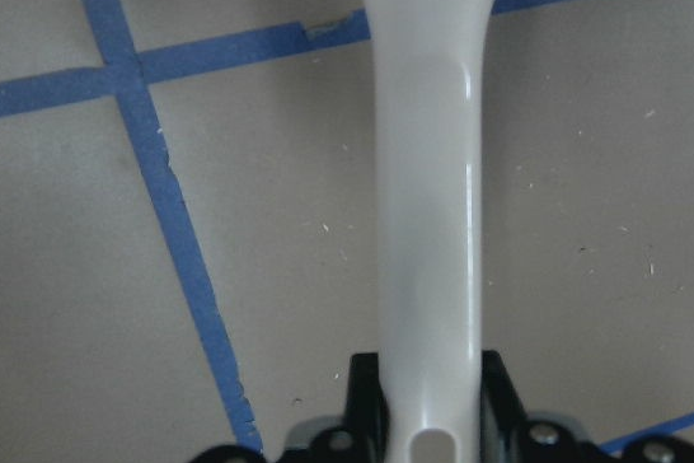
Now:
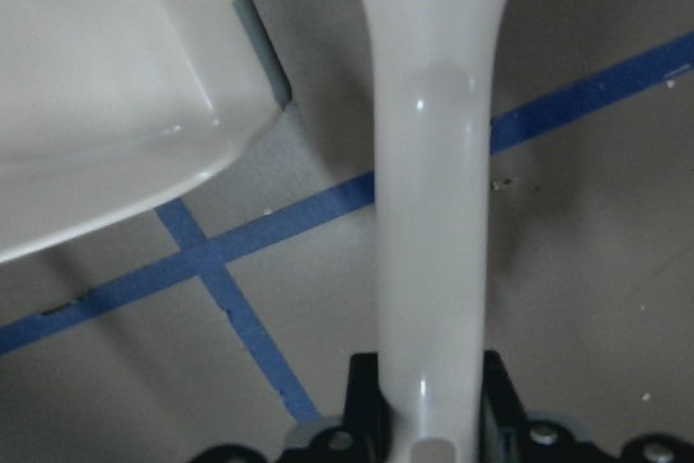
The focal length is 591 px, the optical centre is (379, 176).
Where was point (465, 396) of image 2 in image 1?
moved
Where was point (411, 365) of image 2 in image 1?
moved
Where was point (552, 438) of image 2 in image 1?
on the gripper
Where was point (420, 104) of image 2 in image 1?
moved
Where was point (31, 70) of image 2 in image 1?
out of view
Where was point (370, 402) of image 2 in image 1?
on the gripper
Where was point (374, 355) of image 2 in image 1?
on the gripper
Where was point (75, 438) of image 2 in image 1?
out of view
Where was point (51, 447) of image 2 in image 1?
out of view
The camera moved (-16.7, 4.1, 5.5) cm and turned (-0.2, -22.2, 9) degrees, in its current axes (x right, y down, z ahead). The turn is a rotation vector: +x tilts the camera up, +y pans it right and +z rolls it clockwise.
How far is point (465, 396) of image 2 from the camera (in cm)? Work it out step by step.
In image 1: it moved, so can't triangulate
Estimated depth ≈ 12.7 cm
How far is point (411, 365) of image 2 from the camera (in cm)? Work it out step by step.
In image 1: it moved, so can't triangulate
Estimated depth ≈ 12.5 cm
